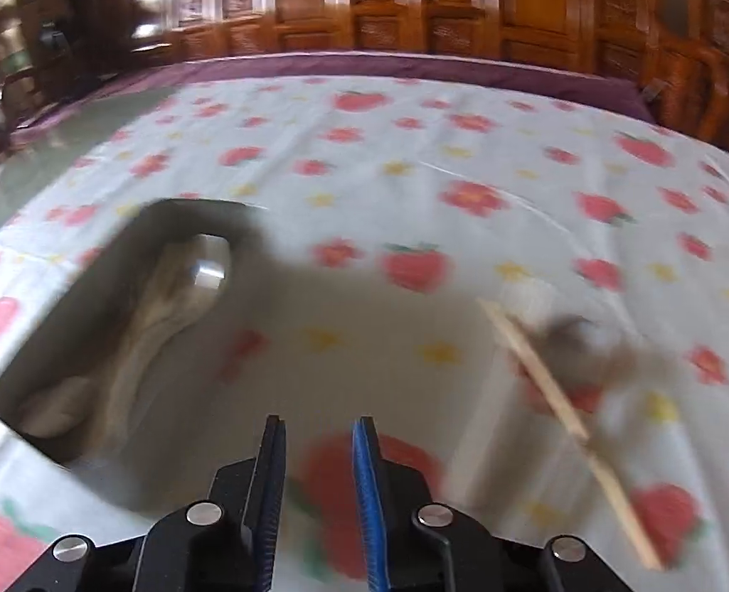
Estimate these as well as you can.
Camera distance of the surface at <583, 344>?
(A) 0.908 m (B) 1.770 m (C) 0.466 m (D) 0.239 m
(D)
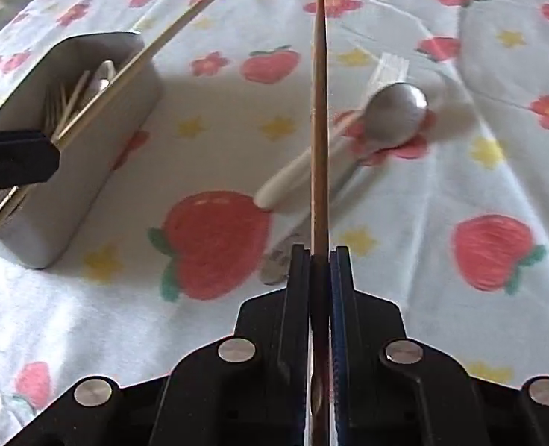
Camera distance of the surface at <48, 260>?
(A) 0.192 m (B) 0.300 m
(B)
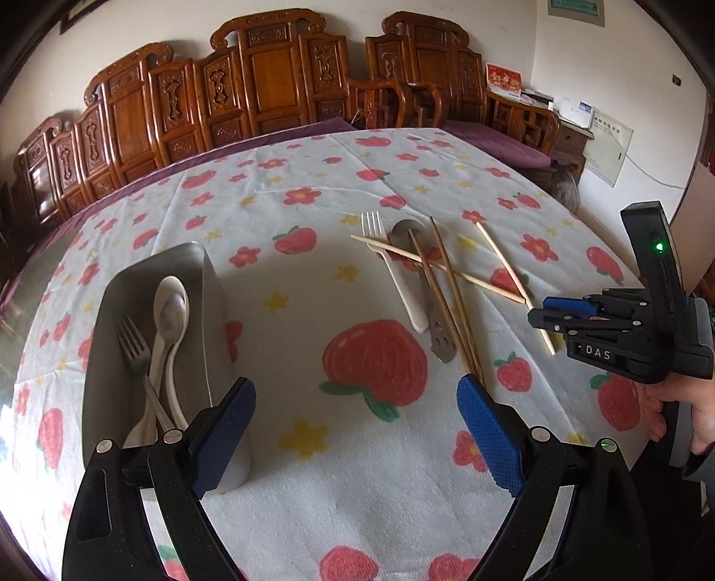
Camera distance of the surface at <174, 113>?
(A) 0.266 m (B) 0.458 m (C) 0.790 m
(C)
